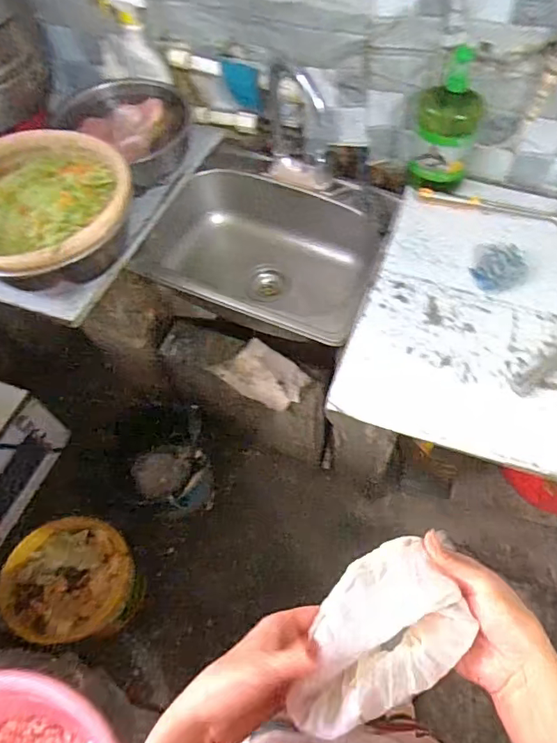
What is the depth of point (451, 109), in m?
0.919
